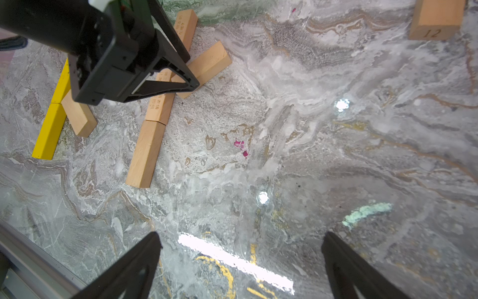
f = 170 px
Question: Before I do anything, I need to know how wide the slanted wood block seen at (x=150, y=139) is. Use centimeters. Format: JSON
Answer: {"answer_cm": 2.8}

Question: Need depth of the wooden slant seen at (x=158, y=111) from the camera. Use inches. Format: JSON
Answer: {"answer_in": 8.1}

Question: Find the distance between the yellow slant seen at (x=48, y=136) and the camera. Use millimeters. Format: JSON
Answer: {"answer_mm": 281}

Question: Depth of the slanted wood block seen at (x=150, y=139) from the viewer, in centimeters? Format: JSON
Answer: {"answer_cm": 20.1}

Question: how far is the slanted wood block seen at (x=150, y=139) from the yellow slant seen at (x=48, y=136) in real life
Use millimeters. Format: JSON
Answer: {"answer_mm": 228}

